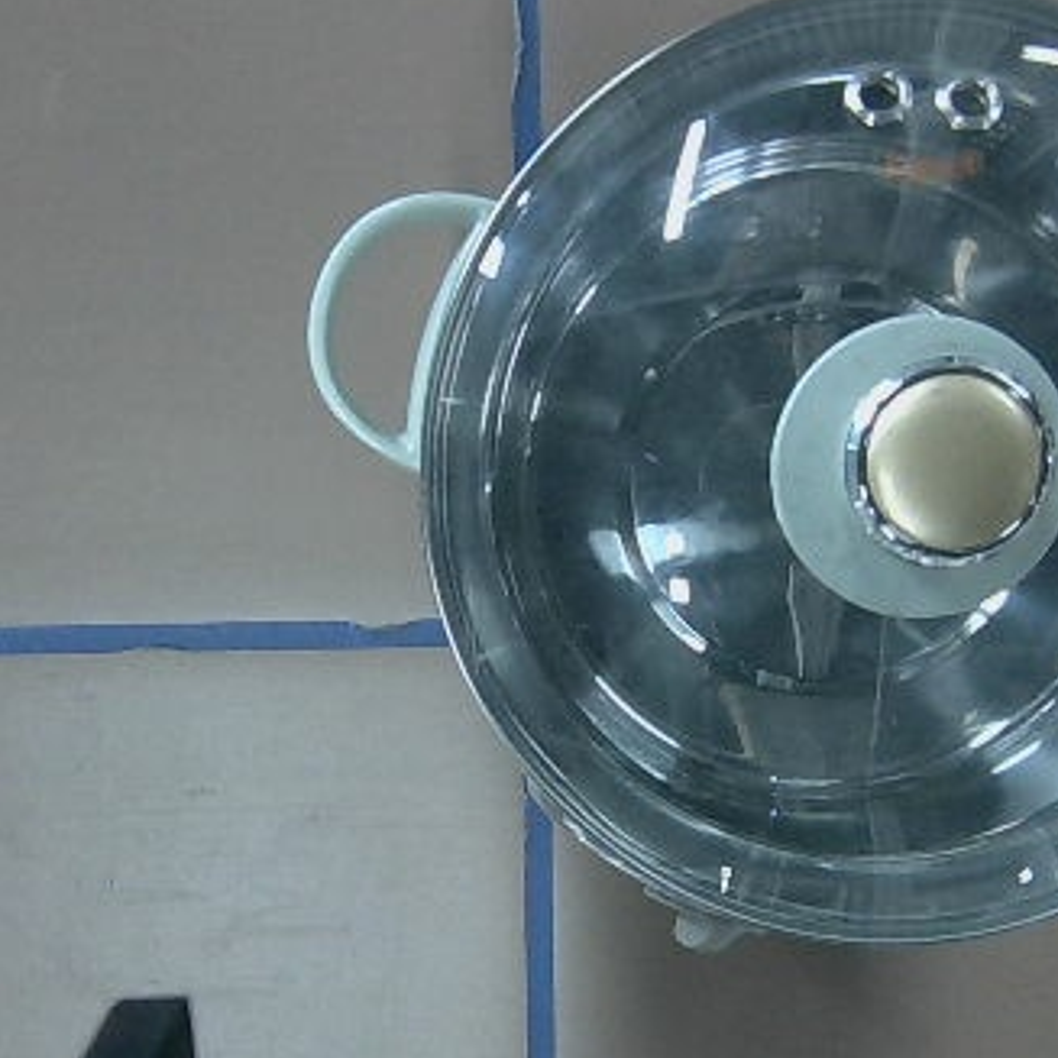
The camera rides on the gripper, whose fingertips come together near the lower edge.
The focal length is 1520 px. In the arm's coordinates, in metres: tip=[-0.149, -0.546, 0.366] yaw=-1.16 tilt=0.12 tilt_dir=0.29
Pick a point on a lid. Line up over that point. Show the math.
Lid: at (904, 399)
Going straight down, the gripper lands at: (590, 736)
Offset right in the image ≈ 0.065 m
Offset up in the image ≈ 0.080 m
Image right, in the arm's axes = (cos(yaw), sin(yaw)) = (cos(-1.16), sin(-1.16)) = (0.399, -0.917)
Image up, in the arm's axes = (-sin(yaw), cos(yaw)) = (0.917, 0.399)
Move = offset right * image right + offset up * image up = 0.065 * (0.399, -0.917) + 0.080 * (0.917, 0.399) = (0.099, -0.028) m
New position = tip + move = (-0.149, -0.546) + (0.099, -0.028) = (-0.050, -0.574) m
Length of the move = sqrt(0.099^2 + (-0.028)^2) = 0.103 m
Already lined up (within 0.02 m)? 0.103 >= 0.02, so no
